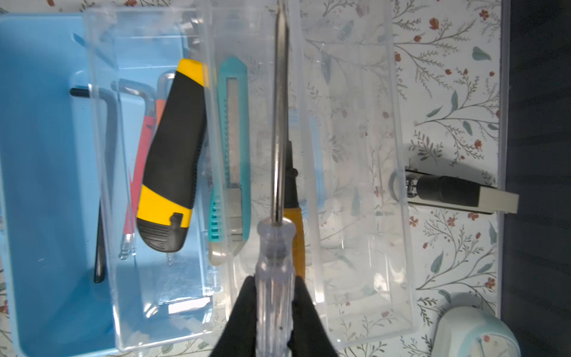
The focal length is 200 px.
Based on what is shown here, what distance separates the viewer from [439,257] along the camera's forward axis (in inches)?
10.91

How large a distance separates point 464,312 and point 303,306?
331mm

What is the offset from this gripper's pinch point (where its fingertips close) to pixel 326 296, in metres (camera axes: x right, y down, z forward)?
(0.068, 0.097, 0.164)

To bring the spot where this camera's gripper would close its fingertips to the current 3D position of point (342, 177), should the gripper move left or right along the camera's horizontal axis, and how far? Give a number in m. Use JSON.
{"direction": "right", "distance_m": 0.090}

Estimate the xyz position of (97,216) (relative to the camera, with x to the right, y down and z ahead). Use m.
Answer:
(-0.203, 0.045, 0.228)

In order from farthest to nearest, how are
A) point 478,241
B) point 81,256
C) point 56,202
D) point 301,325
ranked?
point 478,241 > point 81,256 > point 56,202 > point 301,325

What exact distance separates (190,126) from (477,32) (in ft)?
1.340

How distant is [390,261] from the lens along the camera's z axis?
27.0 cm

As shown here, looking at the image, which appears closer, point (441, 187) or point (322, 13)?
point (441, 187)

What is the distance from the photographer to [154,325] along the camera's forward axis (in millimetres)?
161

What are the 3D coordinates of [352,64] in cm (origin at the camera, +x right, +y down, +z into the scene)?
(10.2, -13.6, 26.5)

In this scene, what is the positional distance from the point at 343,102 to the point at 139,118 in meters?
0.251

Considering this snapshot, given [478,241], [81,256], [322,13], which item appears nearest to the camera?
[81,256]

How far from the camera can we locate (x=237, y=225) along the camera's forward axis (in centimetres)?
16.1

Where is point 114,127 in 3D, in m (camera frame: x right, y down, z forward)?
(-0.185, -0.051, 0.231)

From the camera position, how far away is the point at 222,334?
6.0 cm

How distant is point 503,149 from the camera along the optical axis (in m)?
0.289

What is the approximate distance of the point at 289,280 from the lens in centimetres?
8.4

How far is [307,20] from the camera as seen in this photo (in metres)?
0.258

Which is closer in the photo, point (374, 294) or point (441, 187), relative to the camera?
point (441, 187)

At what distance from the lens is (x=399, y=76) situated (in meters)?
0.272

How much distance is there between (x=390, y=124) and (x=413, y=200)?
10.1 centimetres

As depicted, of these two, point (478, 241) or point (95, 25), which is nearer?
point (95, 25)

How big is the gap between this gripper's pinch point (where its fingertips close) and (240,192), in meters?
0.082

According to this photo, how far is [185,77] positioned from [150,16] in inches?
1.92

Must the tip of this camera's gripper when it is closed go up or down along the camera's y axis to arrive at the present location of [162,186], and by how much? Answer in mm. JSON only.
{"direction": "up", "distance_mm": 41}

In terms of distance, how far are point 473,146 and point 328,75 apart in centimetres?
23.0
